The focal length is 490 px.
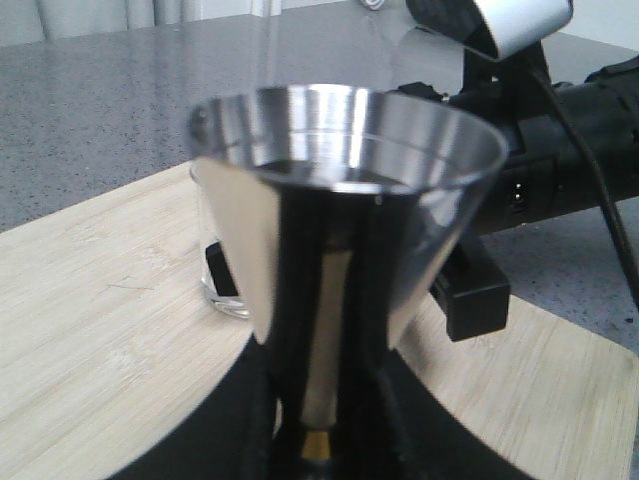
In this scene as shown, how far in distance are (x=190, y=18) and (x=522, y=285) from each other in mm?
624

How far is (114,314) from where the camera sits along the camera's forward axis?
21.3 centimetres

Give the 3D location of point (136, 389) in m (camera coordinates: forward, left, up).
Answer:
(0.185, 0.068, -0.063)

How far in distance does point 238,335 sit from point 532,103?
0.501ft

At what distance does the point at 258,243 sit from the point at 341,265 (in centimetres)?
1.3

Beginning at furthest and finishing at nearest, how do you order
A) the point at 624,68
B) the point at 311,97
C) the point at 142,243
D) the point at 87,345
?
the point at 142,243
the point at 624,68
the point at 87,345
the point at 311,97

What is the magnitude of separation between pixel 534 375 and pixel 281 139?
170mm

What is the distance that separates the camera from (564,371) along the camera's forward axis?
0.738 ft

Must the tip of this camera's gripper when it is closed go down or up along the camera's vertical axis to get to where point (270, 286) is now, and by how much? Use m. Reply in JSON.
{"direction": "up", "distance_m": 0.022}

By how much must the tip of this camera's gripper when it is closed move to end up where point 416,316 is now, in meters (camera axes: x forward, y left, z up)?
(0.124, -0.048, -0.014)

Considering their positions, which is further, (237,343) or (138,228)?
(138,228)

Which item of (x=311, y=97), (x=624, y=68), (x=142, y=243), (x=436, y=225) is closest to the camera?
(x=436, y=225)

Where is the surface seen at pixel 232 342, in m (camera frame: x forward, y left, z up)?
(0.210, 0.037, -0.052)

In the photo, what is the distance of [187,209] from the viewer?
28.2 centimetres

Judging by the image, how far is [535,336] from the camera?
0.793 feet

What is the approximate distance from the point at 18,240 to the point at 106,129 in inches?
6.79

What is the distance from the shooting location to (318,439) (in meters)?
0.088

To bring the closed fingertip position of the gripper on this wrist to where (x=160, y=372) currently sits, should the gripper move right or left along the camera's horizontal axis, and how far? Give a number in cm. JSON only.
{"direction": "left", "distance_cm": 6.2}

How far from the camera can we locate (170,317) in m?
0.216

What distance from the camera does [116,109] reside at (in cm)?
42.5

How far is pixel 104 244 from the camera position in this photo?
24.8 centimetres

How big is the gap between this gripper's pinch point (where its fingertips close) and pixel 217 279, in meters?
0.080

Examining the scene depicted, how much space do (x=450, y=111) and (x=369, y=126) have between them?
2.1 cm

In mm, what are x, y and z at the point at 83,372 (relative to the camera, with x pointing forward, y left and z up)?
(187, 89, -57)

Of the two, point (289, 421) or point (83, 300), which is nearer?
point (289, 421)

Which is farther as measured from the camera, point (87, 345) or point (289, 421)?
point (87, 345)

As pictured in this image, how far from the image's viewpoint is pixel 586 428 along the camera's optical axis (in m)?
0.200
